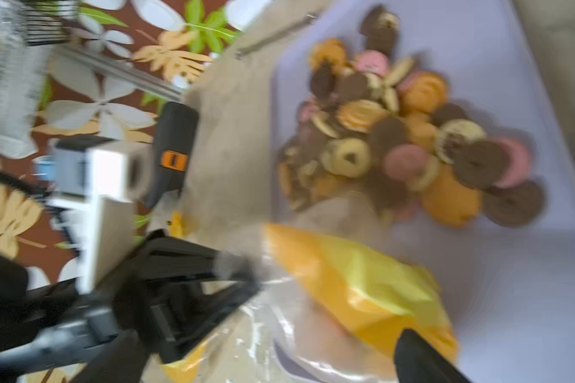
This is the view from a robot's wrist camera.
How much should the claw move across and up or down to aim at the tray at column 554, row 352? 6.1 in to the right, 2.3 in down
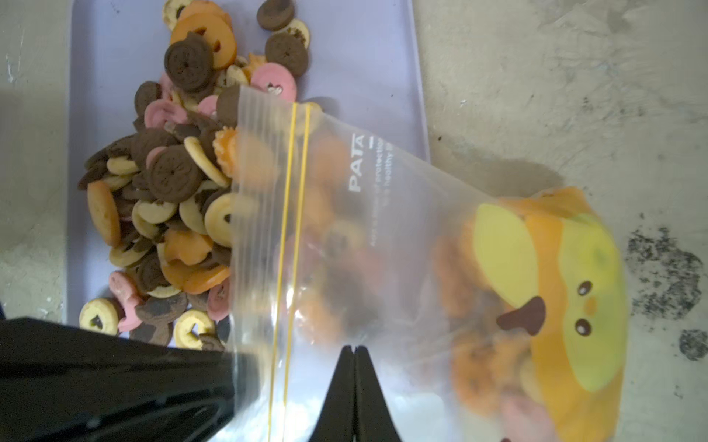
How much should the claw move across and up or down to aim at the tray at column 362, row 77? 0.2 in to the right, 3.7 in up
